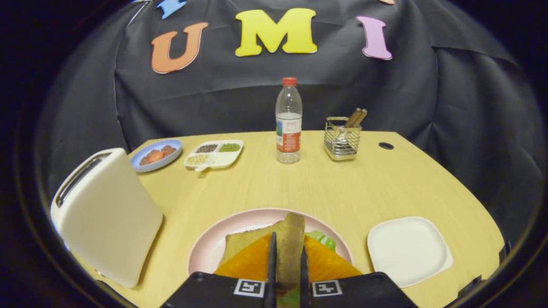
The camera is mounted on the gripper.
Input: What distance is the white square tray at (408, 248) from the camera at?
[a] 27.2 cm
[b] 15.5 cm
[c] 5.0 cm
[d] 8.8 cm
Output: [b] 15.5 cm
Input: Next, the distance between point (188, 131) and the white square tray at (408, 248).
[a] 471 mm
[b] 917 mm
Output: [b] 917 mm
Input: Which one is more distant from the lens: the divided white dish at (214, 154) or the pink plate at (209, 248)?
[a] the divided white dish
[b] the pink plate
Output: [a] the divided white dish
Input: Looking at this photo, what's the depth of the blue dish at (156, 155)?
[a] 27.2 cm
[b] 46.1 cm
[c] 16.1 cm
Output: [b] 46.1 cm
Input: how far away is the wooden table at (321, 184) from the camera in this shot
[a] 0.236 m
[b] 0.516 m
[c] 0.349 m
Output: [c] 0.349 m
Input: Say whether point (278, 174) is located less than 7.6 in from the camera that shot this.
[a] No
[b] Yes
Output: [a] No
